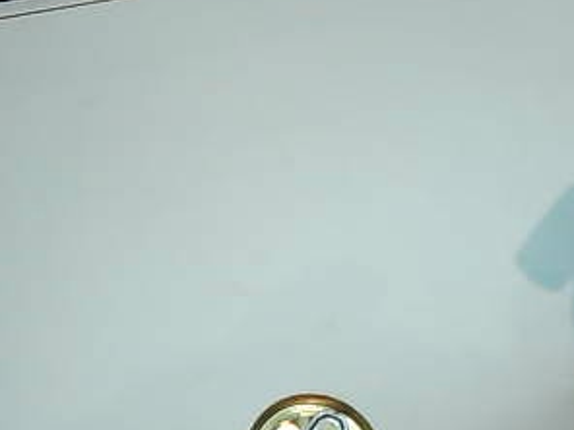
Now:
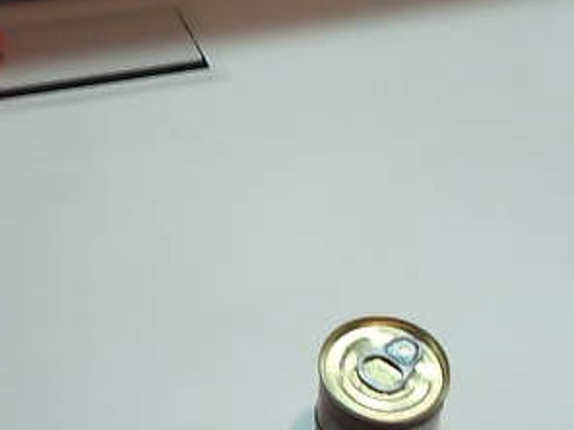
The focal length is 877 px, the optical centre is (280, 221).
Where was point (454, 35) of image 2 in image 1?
out of view
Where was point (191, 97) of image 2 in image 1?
[89, 22]
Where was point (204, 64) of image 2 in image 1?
out of view
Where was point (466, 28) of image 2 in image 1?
out of view
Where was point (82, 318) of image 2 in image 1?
out of view
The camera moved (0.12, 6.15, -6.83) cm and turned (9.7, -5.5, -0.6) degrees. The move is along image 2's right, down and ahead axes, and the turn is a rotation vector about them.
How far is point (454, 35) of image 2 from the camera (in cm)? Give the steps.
Same point in image 1: out of view, so can't triangulate
Estimated depth ≈ 72.8 cm
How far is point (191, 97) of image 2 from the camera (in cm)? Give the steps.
Same point in image 1: (89, 22)
Lens distortion: small
Without the rotation = (89, 22) rotated by (-9.7, 5.5, 0.6) degrees = (180, 174)
Disparity in y = 174 - 97 = 77 px
Pixels from centre = 174 - 221 = -47 px
Depth = (focal length * move down - pixels from centre * move ahead) / disparity = (877 * 6.15 - (-47) * (-6.83)) / 77 = (5393.55 - 321.01) / 77 = 5072.54 / 77 = 65.9 cm
